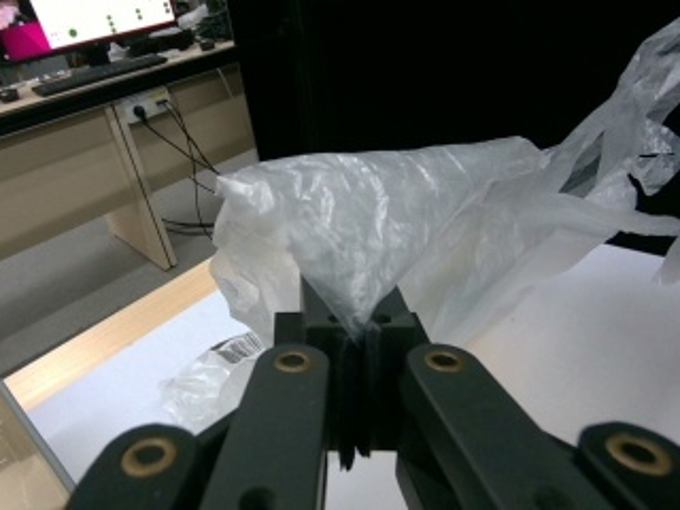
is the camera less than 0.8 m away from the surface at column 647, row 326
yes
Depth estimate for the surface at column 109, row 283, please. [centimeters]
It's 184.4 cm away.
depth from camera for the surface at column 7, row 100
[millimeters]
Roughly 1366 mm.
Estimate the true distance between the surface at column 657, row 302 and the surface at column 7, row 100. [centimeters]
I'd say 171.2 cm.
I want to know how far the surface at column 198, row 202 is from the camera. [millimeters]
Maybe 2270 mm.
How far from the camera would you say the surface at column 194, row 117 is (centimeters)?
The camera is 170.4 cm from the surface at column 194, row 117.
